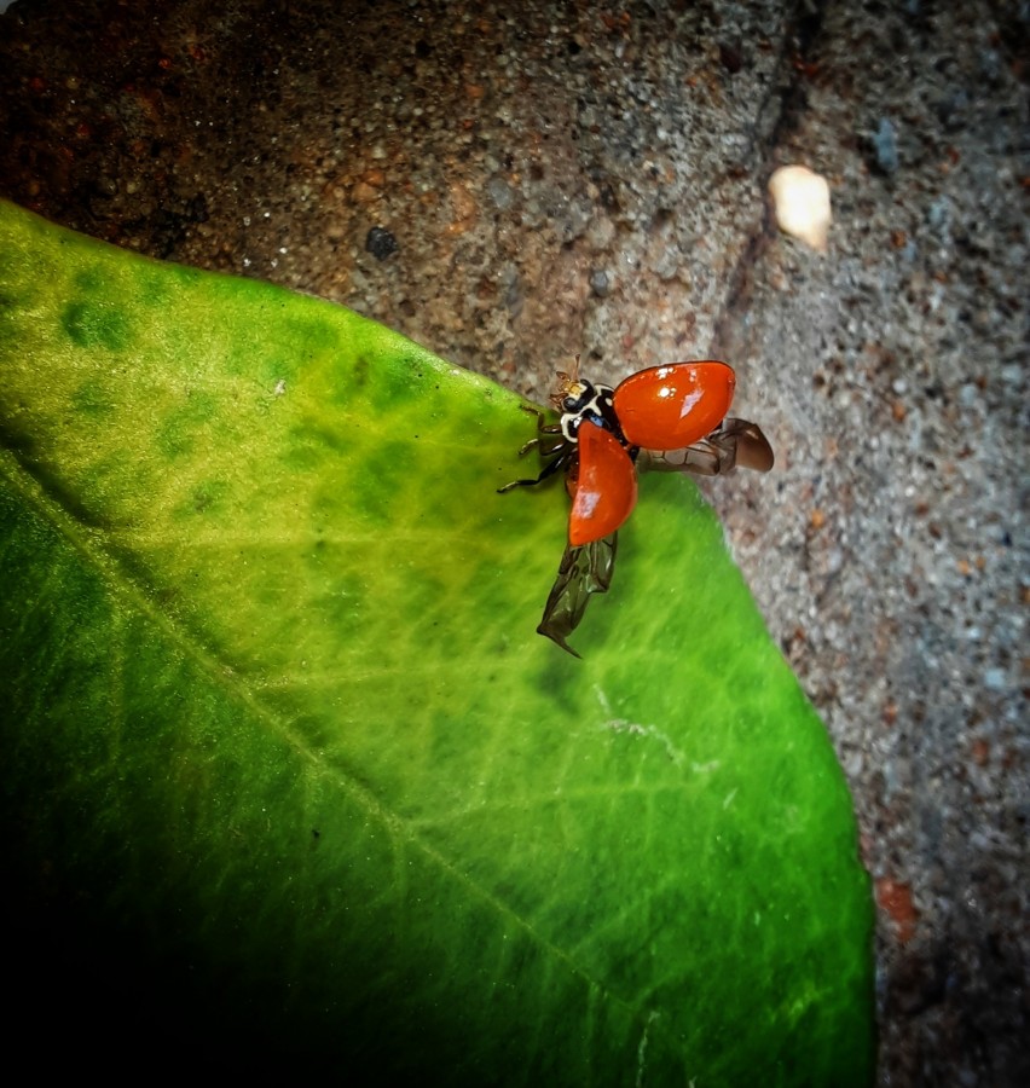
In this picture, how far from the camera is the red ladybug located at (615,453)? Its depth is about 5.7 cm.
How far is the spot at (50,181) away from the red ladybug located at (615,453)? About 2.2 cm.
So how far away from us is the spot at (312,490) in this picture? Roughly 4.9 cm.
Could you estimate how far the spot at (254,547) is from the camera? Its depth is about 4.9 cm.
Estimate the distance between the camera and the spot at (50,181). Approximately 5.3 cm.
